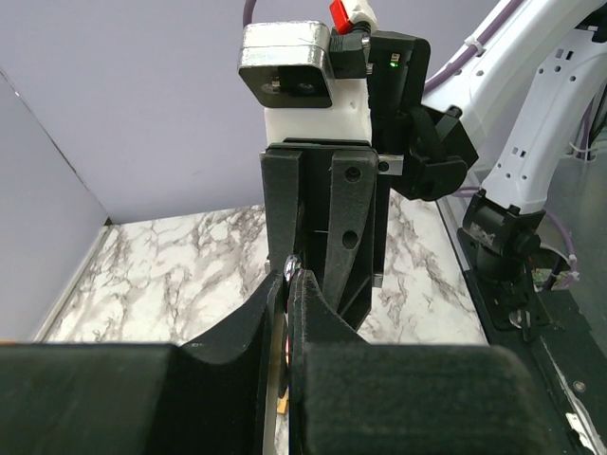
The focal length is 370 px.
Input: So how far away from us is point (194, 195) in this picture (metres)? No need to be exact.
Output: 0.86 m.
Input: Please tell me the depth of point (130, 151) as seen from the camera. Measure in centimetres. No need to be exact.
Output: 78 cm.
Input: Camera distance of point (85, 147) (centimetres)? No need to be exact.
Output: 77 cm.
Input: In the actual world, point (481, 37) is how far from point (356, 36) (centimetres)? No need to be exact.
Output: 20 cm.
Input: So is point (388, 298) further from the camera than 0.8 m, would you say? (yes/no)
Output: No.
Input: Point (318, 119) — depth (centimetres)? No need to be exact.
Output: 20 cm.
